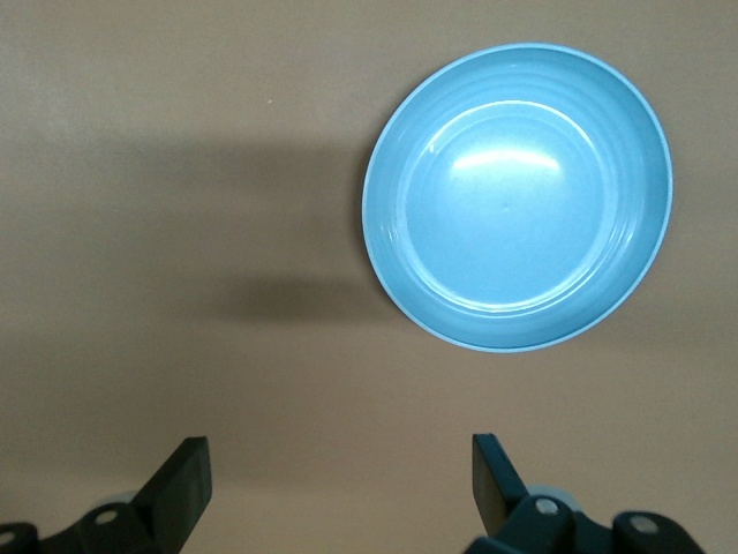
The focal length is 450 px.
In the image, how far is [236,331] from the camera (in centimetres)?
33.6

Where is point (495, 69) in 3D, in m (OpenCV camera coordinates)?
(0.075, -0.126, 0.268)

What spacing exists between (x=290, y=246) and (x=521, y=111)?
7.03 inches

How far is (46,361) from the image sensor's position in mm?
348

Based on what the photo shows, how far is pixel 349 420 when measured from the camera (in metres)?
0.354

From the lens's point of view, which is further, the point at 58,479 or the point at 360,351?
the point at 58,479

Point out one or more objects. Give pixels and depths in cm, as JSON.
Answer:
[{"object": "blue plate", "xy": [392, 264], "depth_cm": 30.4}]

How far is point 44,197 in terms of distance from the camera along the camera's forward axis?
0.312 m

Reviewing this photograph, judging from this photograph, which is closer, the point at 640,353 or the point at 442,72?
the point at 442,72

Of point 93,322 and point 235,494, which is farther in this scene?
point 235,494

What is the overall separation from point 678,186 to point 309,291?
264 mm

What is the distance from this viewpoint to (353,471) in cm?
36.7

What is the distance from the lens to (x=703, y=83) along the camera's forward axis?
0.281m

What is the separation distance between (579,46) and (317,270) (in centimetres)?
22.4

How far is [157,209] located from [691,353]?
1.326ft

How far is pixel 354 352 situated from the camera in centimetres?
33.8

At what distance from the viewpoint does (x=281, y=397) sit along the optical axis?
350 mm

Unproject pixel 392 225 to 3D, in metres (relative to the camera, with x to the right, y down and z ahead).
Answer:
(0.014, -0.036, 0.302)
